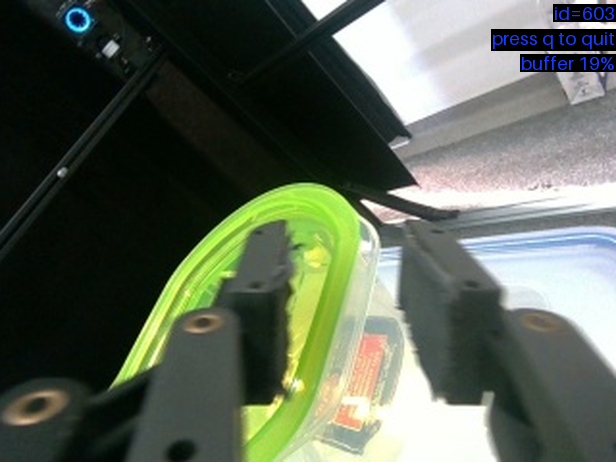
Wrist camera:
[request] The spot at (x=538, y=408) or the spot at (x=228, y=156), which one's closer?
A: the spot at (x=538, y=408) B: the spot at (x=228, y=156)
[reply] A: the spot at (x=538, y=408)
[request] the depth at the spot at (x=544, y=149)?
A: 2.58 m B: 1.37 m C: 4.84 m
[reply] B: 1.37 m
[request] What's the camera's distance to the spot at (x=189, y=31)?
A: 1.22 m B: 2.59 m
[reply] A: 1.22 m
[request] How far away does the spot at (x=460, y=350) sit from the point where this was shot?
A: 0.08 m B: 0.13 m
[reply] A: 0.08 m
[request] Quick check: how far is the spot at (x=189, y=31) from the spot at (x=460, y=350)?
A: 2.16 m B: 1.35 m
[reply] B: 1.35 m
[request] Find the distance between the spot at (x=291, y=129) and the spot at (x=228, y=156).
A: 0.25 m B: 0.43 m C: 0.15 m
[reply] A: 0.25 m
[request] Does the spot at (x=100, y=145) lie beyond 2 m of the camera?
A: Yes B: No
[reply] B: No
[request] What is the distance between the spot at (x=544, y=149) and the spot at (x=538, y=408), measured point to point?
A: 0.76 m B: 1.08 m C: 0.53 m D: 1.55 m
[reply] D: 1.55 m
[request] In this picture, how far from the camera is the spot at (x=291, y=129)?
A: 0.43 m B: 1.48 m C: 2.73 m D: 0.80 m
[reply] B: 1.48 m
